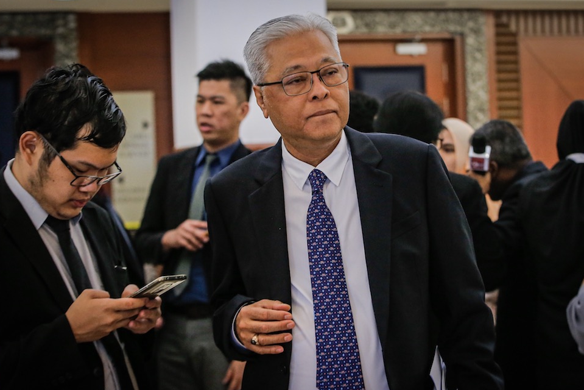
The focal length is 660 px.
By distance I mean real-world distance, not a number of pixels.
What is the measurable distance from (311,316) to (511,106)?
17.0 ft

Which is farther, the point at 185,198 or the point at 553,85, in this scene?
the point at 553,85

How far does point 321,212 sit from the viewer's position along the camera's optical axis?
5.58ft

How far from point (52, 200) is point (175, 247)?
3.56 ft

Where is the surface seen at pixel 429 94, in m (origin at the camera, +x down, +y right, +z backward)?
(-0.94, 1.27, -6.16)

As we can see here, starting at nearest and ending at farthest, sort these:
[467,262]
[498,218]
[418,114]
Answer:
[467,262], [418,114], [498,218]

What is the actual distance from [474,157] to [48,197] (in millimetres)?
1837

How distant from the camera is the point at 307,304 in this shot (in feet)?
5.48

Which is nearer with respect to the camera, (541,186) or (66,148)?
(66,148)

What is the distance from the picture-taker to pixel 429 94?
616 cm

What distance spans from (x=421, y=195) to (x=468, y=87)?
474 cm

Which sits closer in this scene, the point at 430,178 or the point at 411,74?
the point at 430,178

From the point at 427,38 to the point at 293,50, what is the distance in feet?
15.4

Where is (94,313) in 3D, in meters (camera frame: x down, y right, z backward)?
(0.31, -0.51, -1.72)

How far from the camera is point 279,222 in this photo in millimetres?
1712

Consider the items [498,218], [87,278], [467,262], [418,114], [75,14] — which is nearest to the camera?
[467,262]

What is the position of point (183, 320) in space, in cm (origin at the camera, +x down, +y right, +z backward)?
(56, -48, -295)

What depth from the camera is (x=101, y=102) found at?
1.86 m

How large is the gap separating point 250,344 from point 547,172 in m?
1.63

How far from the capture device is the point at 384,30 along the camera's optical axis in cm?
607

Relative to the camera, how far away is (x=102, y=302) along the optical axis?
173 centimetres

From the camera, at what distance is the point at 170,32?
590 cm

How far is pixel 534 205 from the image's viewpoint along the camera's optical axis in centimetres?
267
